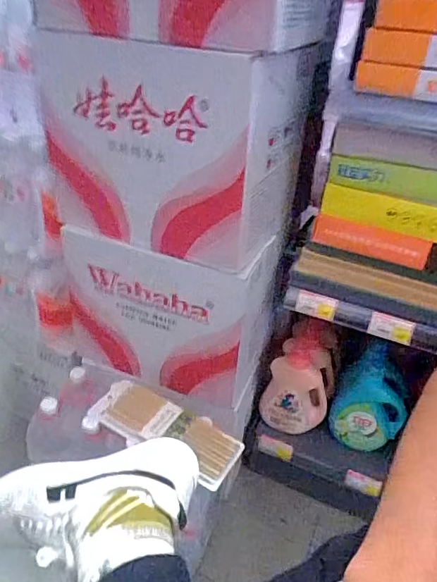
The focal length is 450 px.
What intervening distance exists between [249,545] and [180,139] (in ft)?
2.88

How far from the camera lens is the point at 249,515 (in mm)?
1048

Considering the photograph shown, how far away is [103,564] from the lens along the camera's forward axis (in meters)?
0.41

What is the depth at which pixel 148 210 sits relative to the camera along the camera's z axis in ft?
2.43

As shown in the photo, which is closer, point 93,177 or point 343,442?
point 93,177

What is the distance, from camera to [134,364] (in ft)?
3.11

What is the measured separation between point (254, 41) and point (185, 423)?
0.61 m

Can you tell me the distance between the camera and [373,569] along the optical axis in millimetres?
272

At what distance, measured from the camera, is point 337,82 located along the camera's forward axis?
1.10 meters

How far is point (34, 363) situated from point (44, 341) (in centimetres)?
8.2

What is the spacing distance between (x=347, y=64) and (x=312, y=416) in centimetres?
80.7

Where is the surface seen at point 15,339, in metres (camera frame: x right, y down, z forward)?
(-0.467, 0.113, 1.047)

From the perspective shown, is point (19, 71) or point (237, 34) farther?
point (19, 71)

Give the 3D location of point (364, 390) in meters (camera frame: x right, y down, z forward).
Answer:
(0.320, 0.219, 0.998)

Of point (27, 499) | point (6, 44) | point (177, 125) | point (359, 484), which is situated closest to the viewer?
point (27, 499)

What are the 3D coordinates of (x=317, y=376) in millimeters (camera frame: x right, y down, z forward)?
(220, 190, 1008)

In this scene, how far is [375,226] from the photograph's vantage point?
0.78 metres

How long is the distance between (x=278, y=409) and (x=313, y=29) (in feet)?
2.46

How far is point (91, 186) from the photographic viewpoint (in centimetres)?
76.1

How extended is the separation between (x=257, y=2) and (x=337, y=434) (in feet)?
2.86

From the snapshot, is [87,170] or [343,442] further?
[343,442]

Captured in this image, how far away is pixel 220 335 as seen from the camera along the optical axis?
2.736 feet

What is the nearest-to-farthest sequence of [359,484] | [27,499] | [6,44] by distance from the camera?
[27,499] < [6,44] < [359,484]
